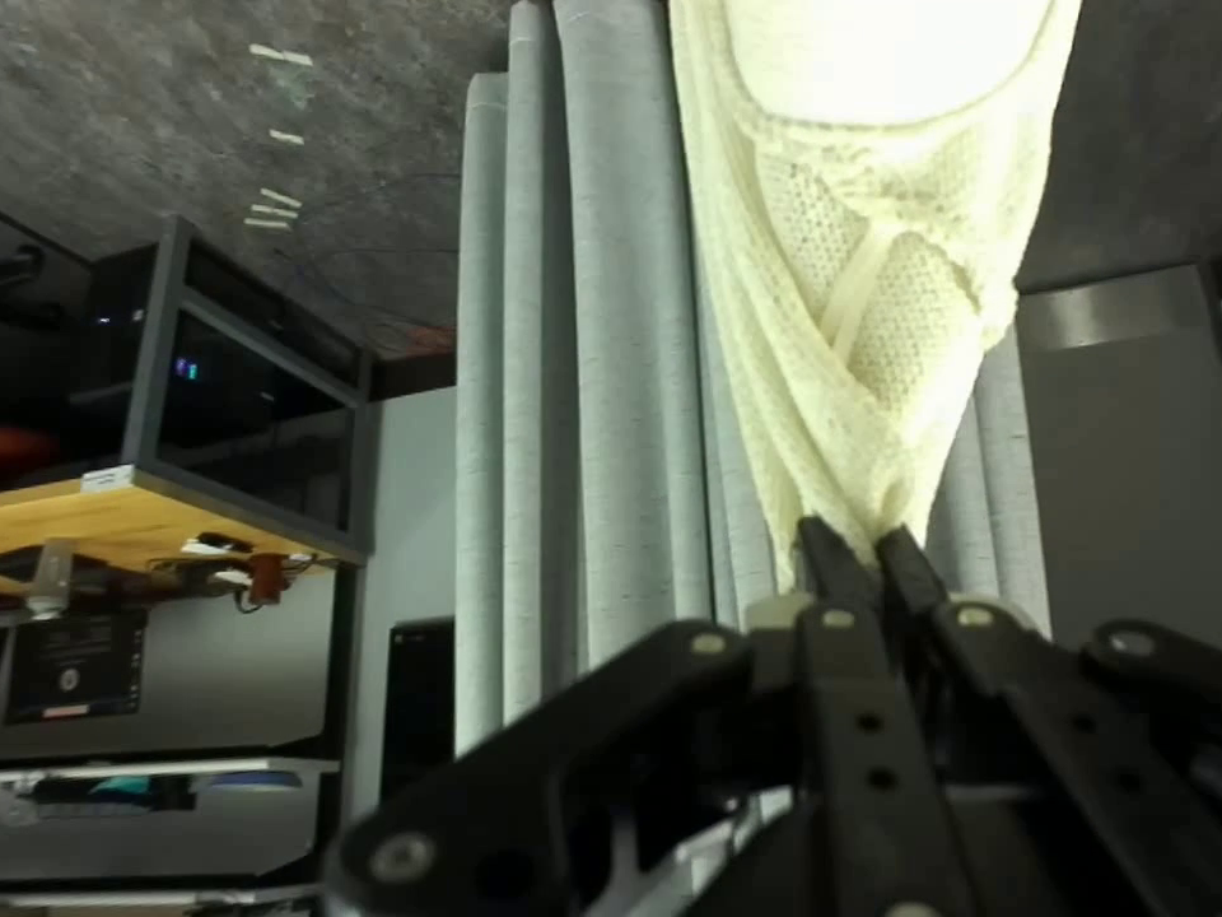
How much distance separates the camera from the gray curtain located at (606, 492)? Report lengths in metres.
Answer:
1.503 m
